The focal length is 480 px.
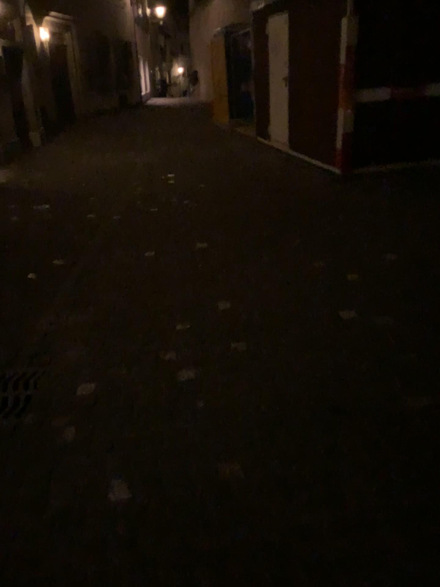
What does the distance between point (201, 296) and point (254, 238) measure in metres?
1.26

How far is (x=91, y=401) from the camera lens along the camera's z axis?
7.92 ft

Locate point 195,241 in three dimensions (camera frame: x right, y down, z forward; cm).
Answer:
(-23, -44, 458)

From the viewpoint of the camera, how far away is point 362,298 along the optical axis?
130 inches

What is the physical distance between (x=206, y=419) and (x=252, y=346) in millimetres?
706

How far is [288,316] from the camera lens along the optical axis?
10.3 feet

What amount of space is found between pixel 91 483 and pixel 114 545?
32 cm

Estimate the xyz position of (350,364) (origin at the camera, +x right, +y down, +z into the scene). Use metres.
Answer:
(0.70, 0.41, 2.58)

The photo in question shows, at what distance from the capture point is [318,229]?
4.75 metres

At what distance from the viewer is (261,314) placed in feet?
10.5

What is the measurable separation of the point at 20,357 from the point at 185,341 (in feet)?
3.22

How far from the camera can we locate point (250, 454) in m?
1.99

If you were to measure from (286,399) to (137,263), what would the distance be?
222cm

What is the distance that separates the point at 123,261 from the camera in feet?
13.9

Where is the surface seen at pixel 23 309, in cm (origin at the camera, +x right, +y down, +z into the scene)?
(-139, 16, 344)

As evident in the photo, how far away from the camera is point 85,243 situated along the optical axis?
4.77 meters

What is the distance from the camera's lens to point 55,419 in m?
2.28
